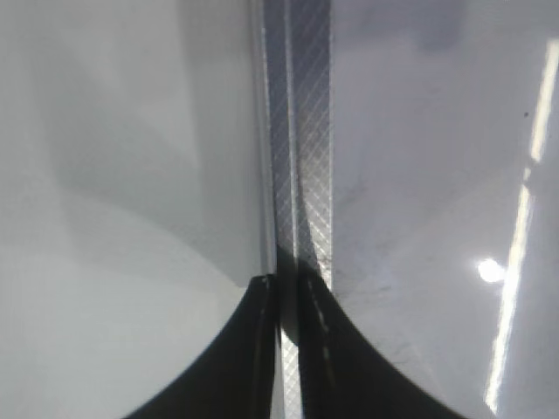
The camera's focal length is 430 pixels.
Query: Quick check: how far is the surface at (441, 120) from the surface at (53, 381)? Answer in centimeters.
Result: Approximately 13.4 cm.
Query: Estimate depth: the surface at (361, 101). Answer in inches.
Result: Approximately 4.2 in.
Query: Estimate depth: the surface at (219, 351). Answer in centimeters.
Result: Approximately 8.0 cm.
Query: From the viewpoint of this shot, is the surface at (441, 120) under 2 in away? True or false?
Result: False.
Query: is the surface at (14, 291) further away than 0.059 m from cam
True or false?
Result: True.
